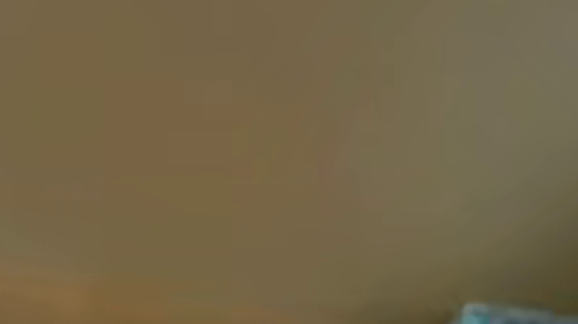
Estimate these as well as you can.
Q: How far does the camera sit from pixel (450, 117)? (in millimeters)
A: Its depth is about 657 millimetres.
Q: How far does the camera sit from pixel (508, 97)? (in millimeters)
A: Its depth is about 666 millimetres.
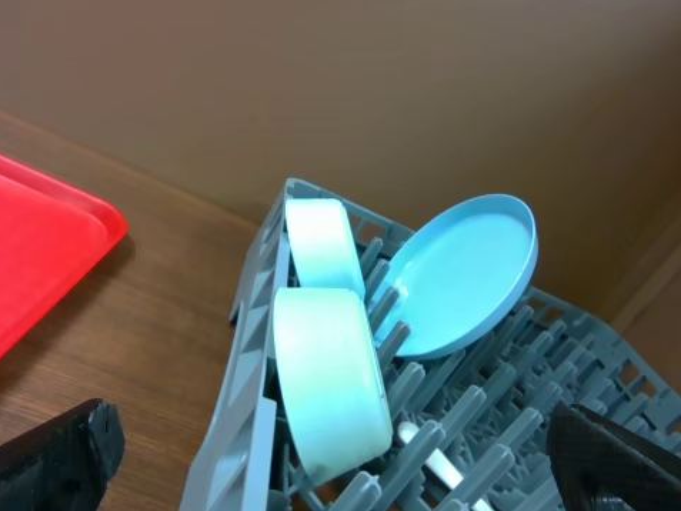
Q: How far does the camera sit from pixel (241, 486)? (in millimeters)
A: Its depth is about 180 millimetres.
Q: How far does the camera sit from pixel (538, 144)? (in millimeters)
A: Its depth is about 597 millimetres.
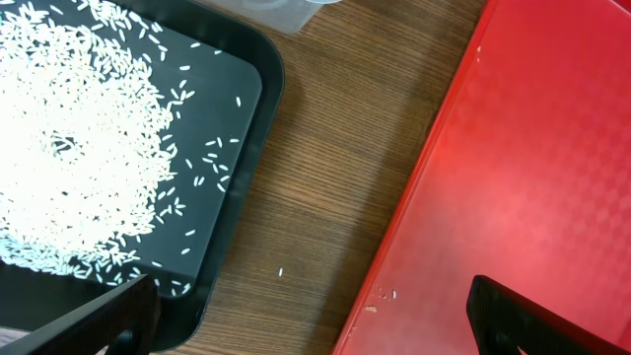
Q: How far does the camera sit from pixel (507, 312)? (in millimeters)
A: Its depth is about 76 millimetres.
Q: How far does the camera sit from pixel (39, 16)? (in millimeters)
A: Its depth is about 171 millimetres.
